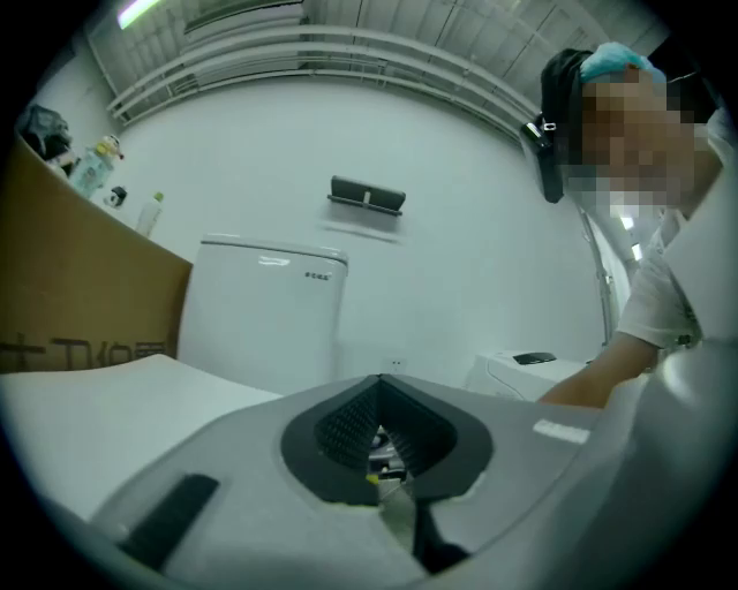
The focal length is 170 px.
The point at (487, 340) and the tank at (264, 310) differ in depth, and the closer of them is the tank at (264, 310).
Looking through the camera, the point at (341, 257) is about 35.3 centimeters away.
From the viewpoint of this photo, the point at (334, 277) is 34.0 centimeters away.
